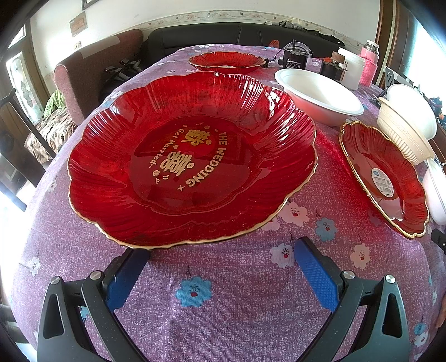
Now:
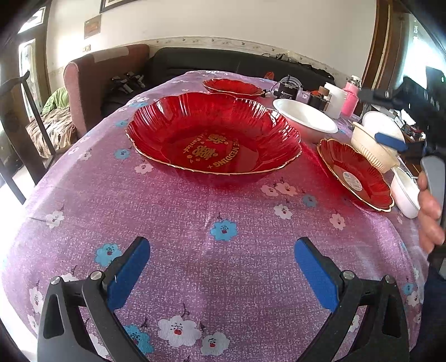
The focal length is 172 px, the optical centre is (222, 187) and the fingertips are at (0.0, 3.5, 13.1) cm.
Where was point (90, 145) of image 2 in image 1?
[57, 170]
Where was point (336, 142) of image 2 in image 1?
[361, 126]
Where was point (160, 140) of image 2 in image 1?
[119, 154]
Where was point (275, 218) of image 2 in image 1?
[269, 269]
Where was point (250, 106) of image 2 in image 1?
[242, 85]
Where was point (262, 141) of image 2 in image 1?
[259, 137]
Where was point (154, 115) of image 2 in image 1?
[108, 121]
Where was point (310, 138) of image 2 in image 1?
[329, 122]
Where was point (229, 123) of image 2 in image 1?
[216, 110]
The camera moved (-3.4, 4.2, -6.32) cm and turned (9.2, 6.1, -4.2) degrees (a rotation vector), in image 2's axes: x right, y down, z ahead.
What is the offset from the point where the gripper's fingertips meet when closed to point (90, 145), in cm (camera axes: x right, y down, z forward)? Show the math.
In image 1: (57, 170)
Lens distortion: too large to triangulate
Estimated depth ≈ 18.2 cm
Right of the camera ≈ -18.4 cm
Down from the camera ≈ -5.9 cm
From the fingertips = (right, down, depth) - fingertips = (-18.4, -5.9, 18.2) - (0.0, 3.5, 13.1) = (-18.4, -9.4, 5.1) cm
Would the fingertips close on that exact spot? no
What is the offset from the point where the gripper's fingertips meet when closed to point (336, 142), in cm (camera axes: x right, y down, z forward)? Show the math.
In image 1: (361, 126)
Lens distortion: too large to triangulate
Estimated depth ≈ 25.6 cm
Right of the camera ≈ 20.9 cm
Down from the camera ≈ -8.2 cm
From the fingertips = (right, down, depth) - fingertips = (20.9, -8.2, 25.6) - (0.0, 3.5, 13.1) = (20.9, -11.7, 12.5) cm
Would the fingertips close on that exact spot? no
